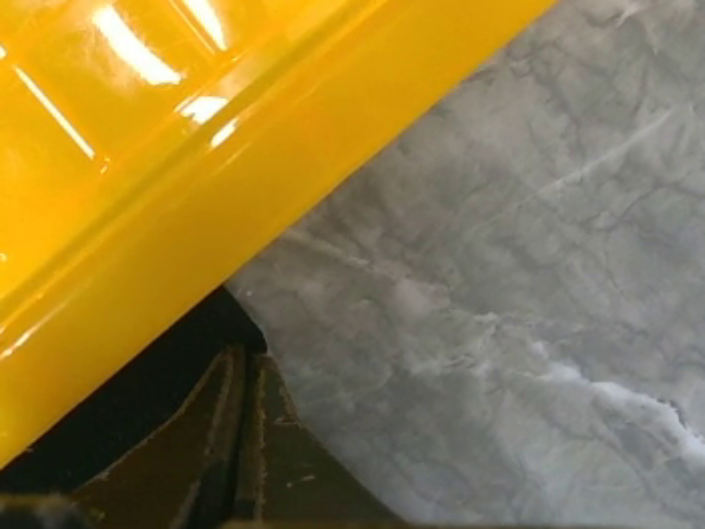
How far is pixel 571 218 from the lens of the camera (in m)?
0.16

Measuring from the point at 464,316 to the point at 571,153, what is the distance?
37 mm

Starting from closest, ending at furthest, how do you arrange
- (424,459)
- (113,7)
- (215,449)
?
1. (215,449)
2. (113,7)
3. (424,459)

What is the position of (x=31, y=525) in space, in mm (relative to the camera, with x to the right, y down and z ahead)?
(-14, 11, 33)

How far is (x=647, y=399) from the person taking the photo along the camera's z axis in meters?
0.17

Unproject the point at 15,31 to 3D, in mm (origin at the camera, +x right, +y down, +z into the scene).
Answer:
(-59, -41, 133)

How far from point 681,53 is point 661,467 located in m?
0.09

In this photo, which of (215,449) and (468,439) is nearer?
(215,449)

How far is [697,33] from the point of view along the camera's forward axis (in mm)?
156

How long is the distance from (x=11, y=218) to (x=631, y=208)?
0.12 meters

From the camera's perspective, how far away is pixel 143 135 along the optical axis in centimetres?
14.0

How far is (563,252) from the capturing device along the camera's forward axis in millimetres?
159

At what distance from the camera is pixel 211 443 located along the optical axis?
0.10m

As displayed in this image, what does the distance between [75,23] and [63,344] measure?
6.5 cm

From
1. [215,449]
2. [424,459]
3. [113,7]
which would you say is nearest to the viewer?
[215,449]

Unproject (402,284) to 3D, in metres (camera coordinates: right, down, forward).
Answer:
(0.009, 0.004, 0.154)

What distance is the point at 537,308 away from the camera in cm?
16.0

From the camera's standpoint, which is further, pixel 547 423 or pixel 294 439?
pixel 547 423

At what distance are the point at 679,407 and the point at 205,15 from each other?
0.12 meters

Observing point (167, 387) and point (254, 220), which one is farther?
point (167, 387)

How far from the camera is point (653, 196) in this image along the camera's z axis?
6.32 inches

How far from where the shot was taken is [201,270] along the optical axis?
3.86 inches

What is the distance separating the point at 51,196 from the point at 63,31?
0.03 m
